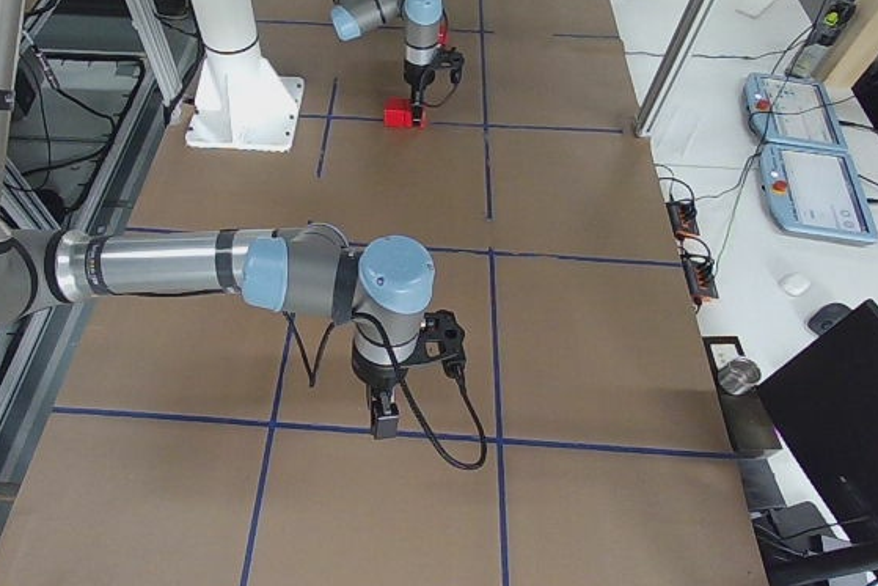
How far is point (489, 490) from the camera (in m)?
0.96
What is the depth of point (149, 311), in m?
1.15
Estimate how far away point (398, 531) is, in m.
0.92
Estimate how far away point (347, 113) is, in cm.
149.1
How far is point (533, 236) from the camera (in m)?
1.27
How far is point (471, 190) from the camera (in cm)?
134.2
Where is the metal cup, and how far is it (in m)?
(737, 376), 1.087 m
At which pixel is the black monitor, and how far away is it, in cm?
(830, 399), 85.5 cm
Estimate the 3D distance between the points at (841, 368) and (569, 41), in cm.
115.6
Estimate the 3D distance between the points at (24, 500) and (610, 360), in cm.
104.7
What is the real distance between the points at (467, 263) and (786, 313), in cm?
71.6
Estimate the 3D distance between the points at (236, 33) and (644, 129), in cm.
98.3
